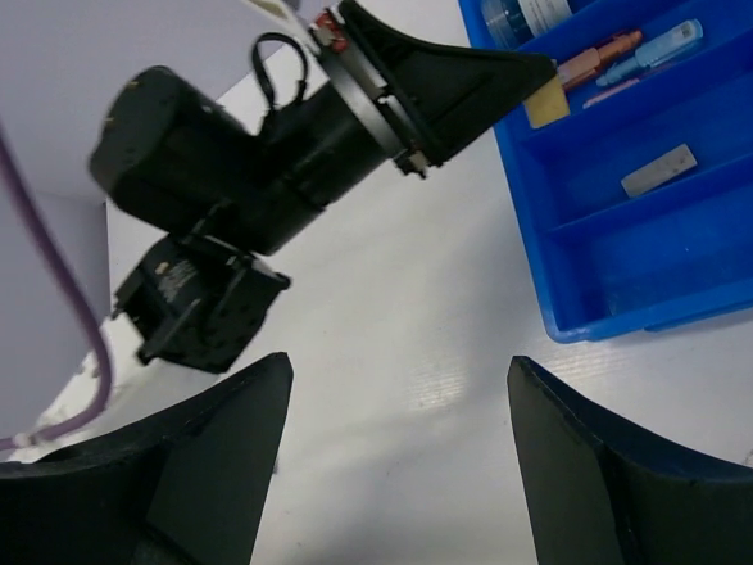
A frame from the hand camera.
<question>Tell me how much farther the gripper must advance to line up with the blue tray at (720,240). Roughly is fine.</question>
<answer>20 cm</answer>
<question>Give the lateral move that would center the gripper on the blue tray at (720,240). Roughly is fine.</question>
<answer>24 cm to the right</answer>
